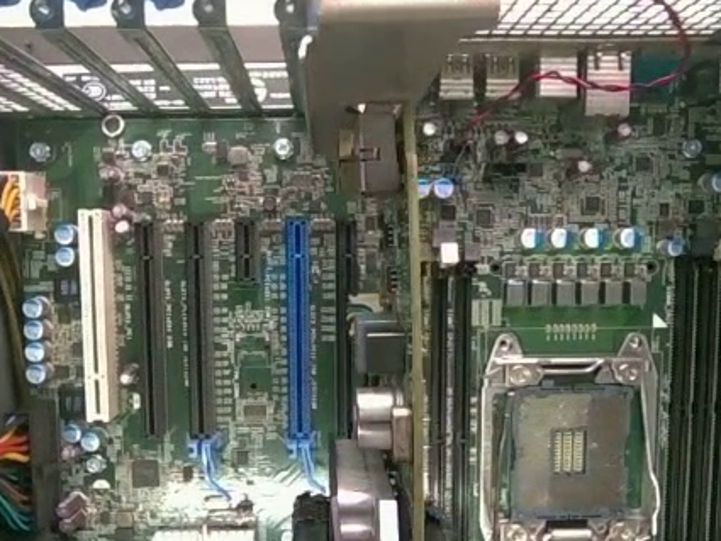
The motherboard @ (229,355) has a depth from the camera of 10.9 in.
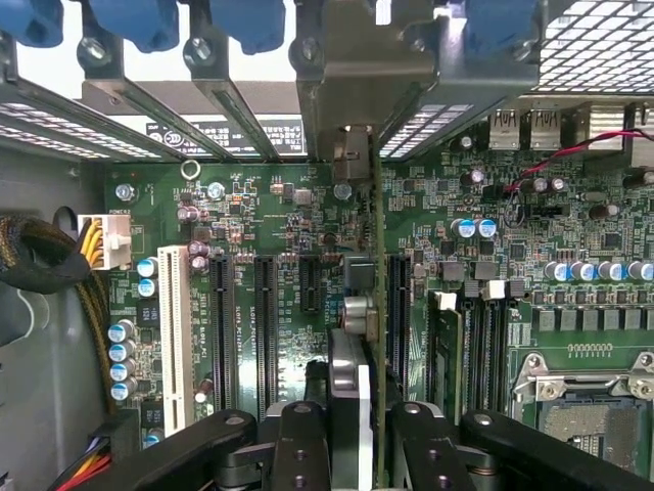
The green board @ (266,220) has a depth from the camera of 7.3 in.
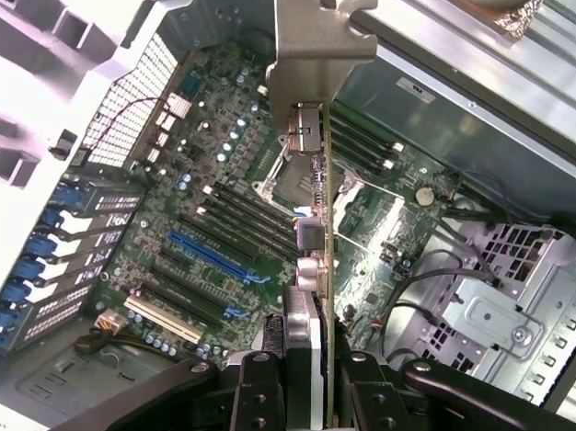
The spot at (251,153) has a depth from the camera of 14.8 in.
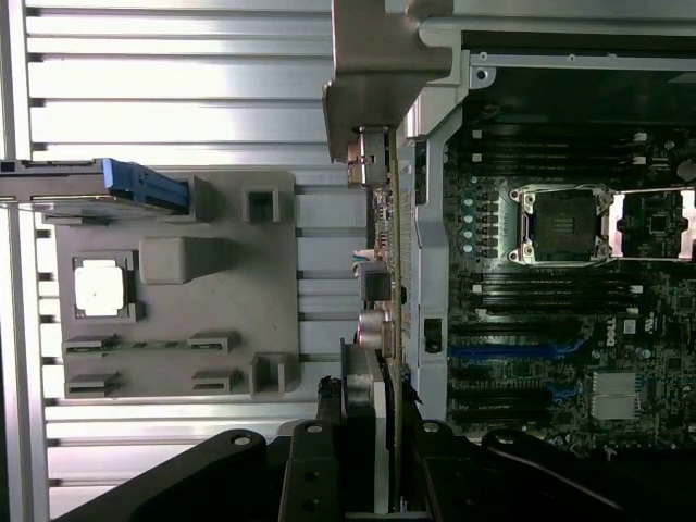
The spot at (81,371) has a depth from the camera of 15.5 in.
